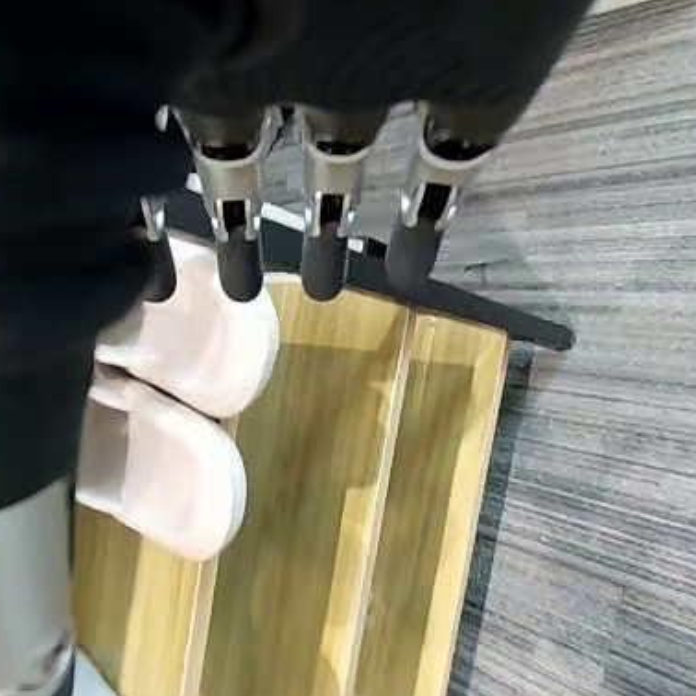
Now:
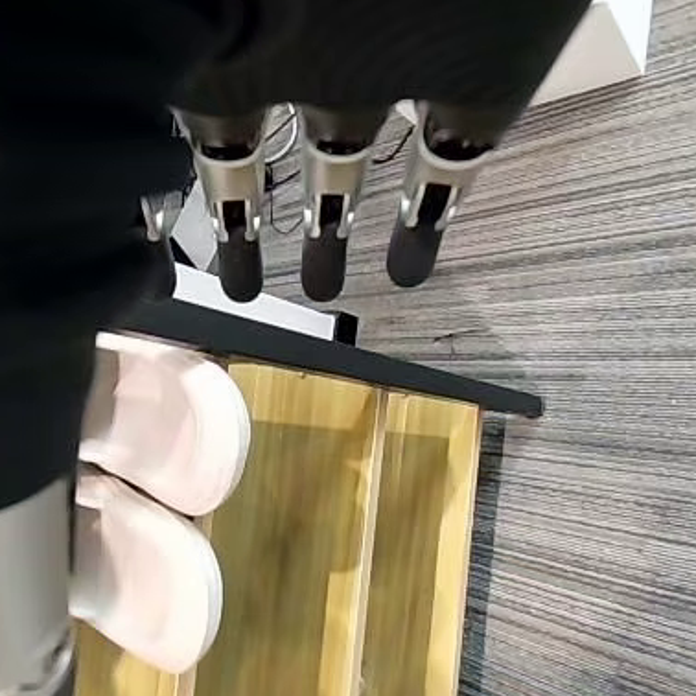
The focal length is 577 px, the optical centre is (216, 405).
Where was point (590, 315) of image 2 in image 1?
[631, 244]
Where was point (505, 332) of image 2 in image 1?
[541, 261]
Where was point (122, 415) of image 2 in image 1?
[151, 321]
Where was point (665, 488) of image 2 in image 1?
[691, 424]
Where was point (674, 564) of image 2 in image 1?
[691, 498]
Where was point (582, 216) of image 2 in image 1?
[633, 138]
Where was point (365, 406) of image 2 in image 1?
[391, 327]
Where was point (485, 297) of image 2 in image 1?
[522, 224]
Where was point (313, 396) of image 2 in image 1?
[339, 319]
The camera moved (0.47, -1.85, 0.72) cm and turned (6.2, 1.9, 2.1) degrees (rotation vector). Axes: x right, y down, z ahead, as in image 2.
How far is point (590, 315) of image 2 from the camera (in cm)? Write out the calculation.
In image 1: (631, 244)
Lens distortion: small
Without the rotation = (631, 244) rotated by (-6.2, -1.9, -2.1) degrees = (588, 298)
Shift in y = 298 - 315 = -17 px
Pixels from centre = 298 - 405 = -107 px
Depth = (focal length * move down - pixels from centre * move ahead) / shift = (577 * (-1.85) - (-107) * 0.72) / (-17) = (-1067.45 - (-77.04)) / (-17) = -990.41 / (-17) = 58.3 cm
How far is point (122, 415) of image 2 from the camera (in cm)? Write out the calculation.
In image 1: (151, 321)
Lens distortion: small
Without the rotation = (151, 321) rotated by (-6.2, -1.9, -2.1) degrees = (130, 387)
Shift in y = 387 - 415 = -28 px
Pixels from centre = 387 - 405 = -18 px
Depth = (focal length * move down - pixels from centre * move ahead) / shift = (577 * (-1.85) - (-18) * 0.72) / (-28) = (-1067.45 - (-12.96)) / (-28) = -1054.49 / (-28) = 37.7 cm
